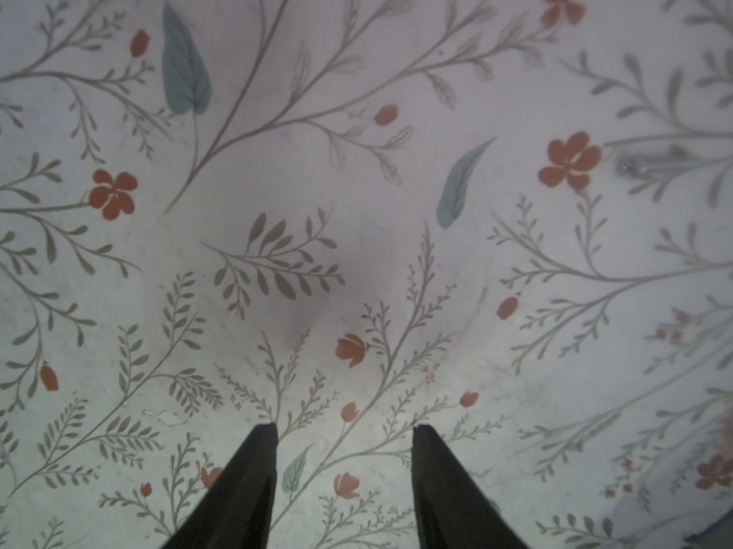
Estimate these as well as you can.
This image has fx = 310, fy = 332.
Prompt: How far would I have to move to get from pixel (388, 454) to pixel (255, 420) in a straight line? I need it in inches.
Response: That's roughly 2.2 in.

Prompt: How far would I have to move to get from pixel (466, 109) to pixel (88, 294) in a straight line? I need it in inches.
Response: That's roughly 6.1 in.

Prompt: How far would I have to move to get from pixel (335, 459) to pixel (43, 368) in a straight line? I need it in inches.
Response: That's roughly 5.0 in.

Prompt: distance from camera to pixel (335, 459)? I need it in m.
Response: 0.130 m from the camera.

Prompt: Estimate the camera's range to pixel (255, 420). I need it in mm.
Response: The depth is 125 mm.

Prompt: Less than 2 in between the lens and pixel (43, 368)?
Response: nope

